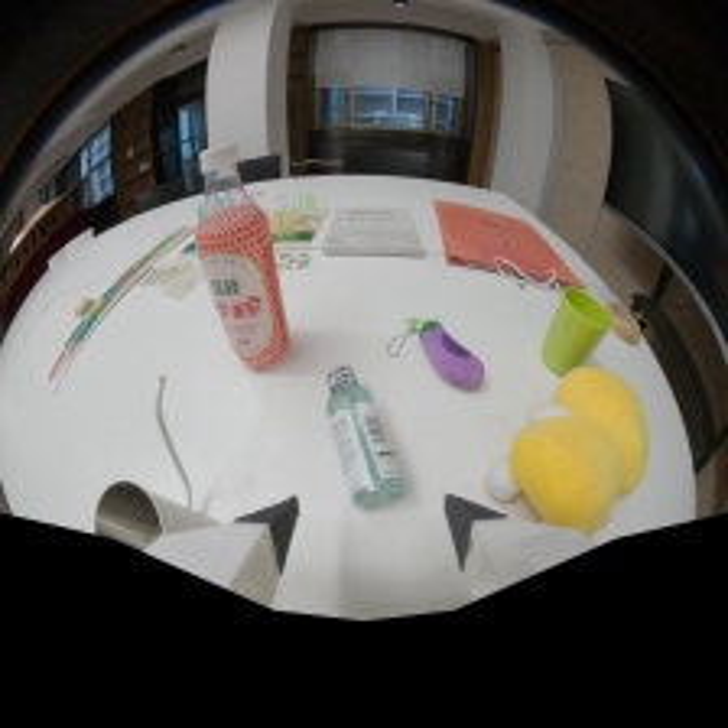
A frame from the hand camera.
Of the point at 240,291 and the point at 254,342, the point at 254,342 is lower.
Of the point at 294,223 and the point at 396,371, the point at 396,371 is lower.
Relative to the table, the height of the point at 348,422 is 3.9 cm.
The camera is 22.2 cm above the table.
